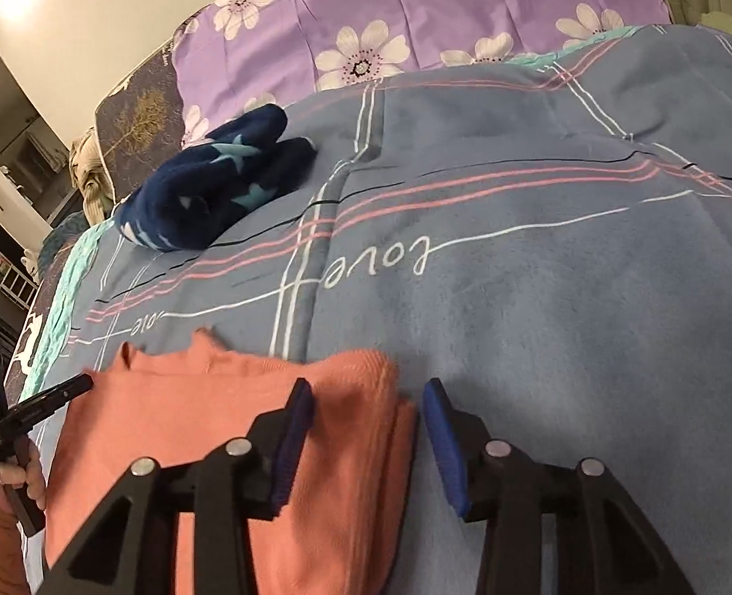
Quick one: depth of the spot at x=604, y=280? 0.114 meters.
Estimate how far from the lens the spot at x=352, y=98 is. 0.423 meters.
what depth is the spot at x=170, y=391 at 0.184 meters.
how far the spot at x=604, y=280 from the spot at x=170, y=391 0.253 meters.
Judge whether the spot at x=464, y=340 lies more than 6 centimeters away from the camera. Yes.
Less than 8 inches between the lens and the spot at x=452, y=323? Yes.
